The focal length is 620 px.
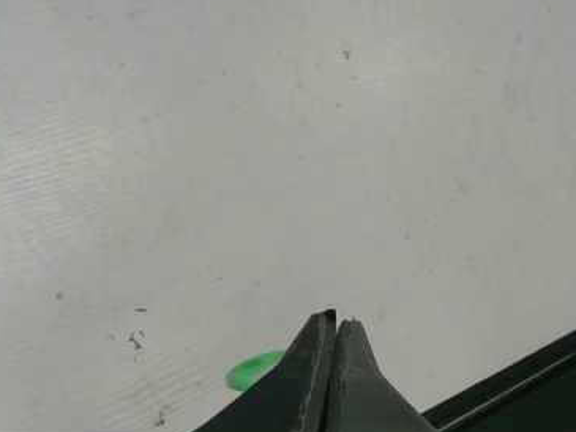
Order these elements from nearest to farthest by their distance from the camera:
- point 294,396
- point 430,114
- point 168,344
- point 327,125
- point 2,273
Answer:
point 294,396
point 2,273
point 168,344
point 327,125
point 430,114

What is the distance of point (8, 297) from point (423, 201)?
0.764ft

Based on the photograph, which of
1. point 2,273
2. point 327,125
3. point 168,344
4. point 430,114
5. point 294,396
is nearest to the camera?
point 294,396

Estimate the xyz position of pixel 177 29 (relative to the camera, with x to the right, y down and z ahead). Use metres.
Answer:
(-0.056, -0.097, 0.339)

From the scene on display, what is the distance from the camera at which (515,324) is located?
39.9 centimetres

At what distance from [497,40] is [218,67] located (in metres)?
0.191

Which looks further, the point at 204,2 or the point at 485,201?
the point at 485,201

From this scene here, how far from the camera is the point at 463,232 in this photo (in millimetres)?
389

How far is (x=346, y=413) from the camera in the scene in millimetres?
86

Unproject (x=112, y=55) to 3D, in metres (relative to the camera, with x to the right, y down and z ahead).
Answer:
(-0.086, -0.079, 0.327)

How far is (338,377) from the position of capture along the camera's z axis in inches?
4.00

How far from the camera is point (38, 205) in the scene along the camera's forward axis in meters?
0.310

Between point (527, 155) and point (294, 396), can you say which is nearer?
point (294, 396)

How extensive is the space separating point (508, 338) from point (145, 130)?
260 mm

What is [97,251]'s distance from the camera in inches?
12.50

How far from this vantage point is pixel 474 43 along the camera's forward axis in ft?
1.316

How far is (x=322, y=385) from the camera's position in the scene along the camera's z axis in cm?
9.9

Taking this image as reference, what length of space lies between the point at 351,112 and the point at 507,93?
0.386ft

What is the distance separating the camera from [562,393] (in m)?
0.410

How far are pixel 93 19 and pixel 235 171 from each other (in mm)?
101

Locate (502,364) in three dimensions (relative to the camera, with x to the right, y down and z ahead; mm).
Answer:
(142, 99, 393)

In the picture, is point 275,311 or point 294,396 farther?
point 275,311

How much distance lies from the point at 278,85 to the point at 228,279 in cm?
11.1
